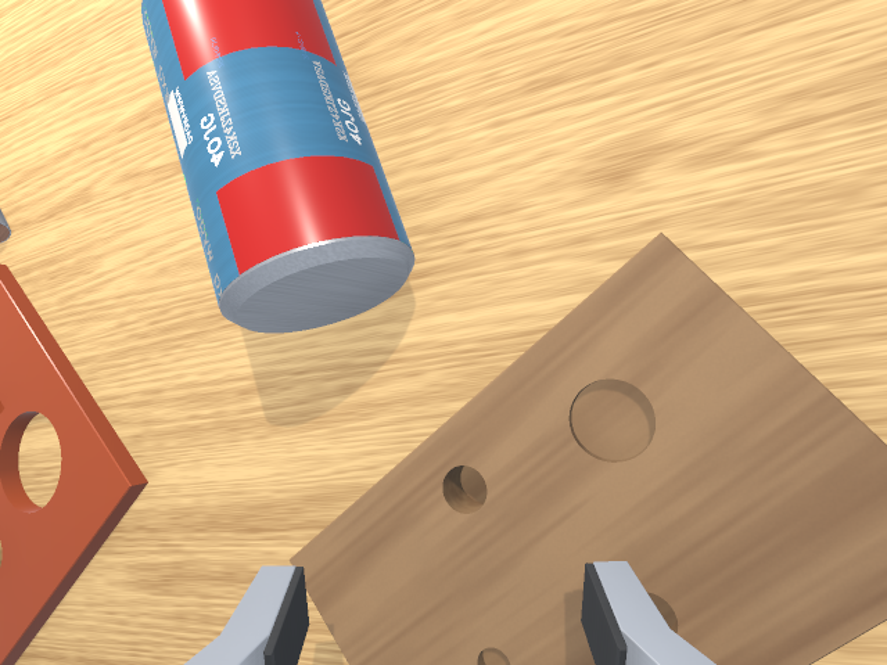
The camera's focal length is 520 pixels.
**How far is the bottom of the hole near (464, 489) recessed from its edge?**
1.6 centimeters

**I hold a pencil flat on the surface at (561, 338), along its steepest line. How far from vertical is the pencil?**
90 deg

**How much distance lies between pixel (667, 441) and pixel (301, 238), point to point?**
11.5 centimeters

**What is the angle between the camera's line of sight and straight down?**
23 deg

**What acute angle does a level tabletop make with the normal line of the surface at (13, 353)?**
89 deg

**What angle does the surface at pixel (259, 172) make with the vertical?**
71 deg

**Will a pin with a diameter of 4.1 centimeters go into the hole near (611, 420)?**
no

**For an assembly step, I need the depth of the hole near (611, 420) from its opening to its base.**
0.5 centimeters

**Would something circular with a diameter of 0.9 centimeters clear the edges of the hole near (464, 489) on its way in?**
yes

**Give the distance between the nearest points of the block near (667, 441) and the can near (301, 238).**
4.7 centimeters

